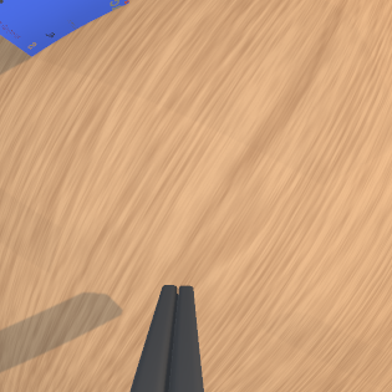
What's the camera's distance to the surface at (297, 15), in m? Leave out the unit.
0.12
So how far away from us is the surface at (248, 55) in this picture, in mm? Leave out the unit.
118
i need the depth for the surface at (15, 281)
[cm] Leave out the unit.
13
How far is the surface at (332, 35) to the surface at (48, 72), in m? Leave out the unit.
0.15
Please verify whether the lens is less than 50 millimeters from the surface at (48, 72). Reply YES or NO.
NO
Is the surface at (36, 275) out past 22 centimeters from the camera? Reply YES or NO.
NO
